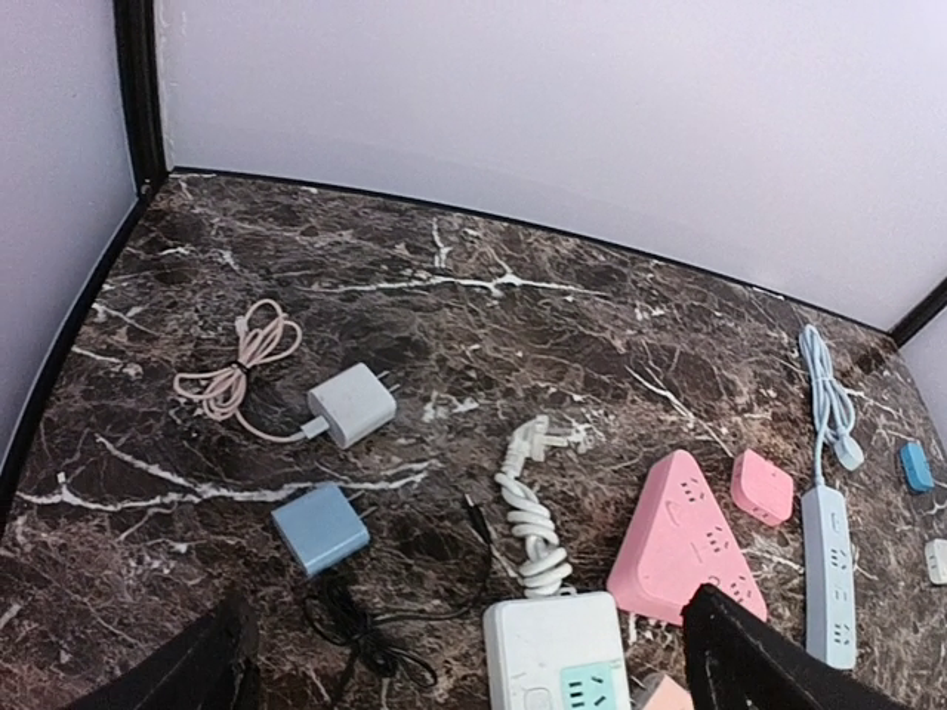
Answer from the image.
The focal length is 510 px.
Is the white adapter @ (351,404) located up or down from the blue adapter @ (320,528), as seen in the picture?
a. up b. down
a
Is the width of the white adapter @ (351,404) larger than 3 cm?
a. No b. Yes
b
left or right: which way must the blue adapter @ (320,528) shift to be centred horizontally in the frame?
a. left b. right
b
